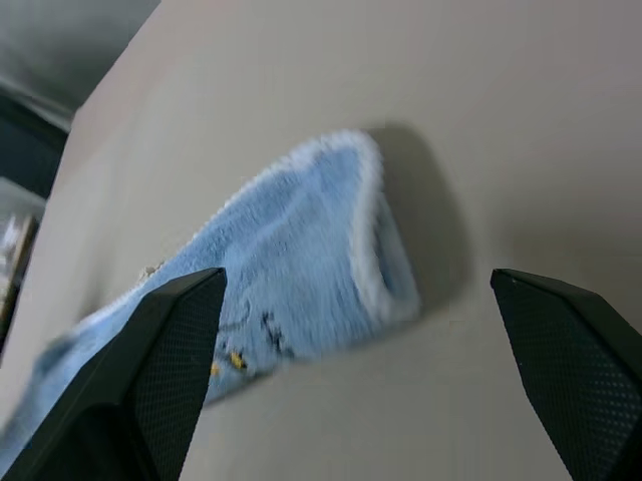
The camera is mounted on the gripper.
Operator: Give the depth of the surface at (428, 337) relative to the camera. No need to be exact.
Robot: around 13 cm
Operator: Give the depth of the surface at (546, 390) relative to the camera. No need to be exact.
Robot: around 8 cm
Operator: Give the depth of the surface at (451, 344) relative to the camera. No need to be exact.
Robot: around 12 cm
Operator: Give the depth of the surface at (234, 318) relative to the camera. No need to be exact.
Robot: around 18 cm
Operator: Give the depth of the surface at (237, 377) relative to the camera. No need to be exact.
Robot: around 18 cm
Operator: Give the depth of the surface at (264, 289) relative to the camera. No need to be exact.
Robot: around 17 cm
